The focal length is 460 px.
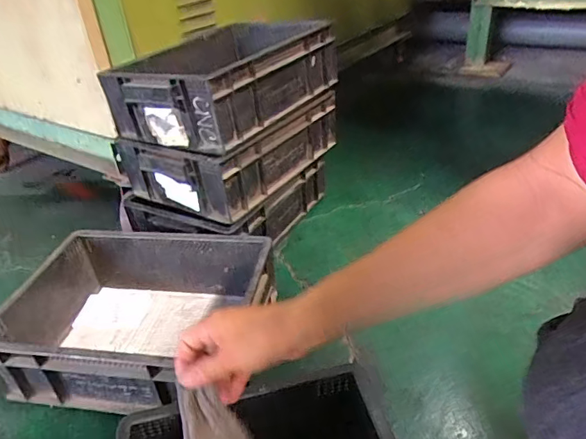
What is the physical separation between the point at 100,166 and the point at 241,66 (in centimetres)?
40.5

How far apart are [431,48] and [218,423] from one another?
186.6 centimetres

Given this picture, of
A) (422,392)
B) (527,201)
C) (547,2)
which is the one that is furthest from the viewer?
(547,2)

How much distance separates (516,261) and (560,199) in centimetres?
5.3

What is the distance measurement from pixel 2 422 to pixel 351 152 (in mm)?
939

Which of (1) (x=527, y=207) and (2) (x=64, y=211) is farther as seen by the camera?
(2) (x=64, y=211)

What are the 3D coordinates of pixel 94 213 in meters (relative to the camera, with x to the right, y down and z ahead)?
(-0.443, -0.014, 1.026)

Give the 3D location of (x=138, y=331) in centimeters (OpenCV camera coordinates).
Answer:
(-23.6, 17.1, 70.0)

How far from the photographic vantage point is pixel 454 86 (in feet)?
5.34

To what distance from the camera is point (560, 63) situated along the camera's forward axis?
5.390ft

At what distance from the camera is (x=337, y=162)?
1191 mm

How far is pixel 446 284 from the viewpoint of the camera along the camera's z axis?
13.56 inches

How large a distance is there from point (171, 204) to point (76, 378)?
0.32m

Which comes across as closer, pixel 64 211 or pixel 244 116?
pixel 244 116

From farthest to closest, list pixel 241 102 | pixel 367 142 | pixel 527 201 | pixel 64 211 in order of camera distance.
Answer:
pixel 367 142 → pixel 64 211 → pixel 241 102 → pixel 527 201

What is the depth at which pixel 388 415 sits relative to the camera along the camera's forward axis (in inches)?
21.94

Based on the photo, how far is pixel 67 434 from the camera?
0.57 metres

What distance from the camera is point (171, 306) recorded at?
742 mm

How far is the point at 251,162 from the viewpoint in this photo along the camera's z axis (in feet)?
2.36

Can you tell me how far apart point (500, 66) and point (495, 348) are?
1400 millimetres

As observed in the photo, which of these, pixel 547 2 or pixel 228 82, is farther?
pixel 547 2

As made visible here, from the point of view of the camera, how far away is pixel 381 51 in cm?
158.2

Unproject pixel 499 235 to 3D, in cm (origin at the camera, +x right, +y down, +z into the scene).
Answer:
(15.0, 1.1, 33.3)
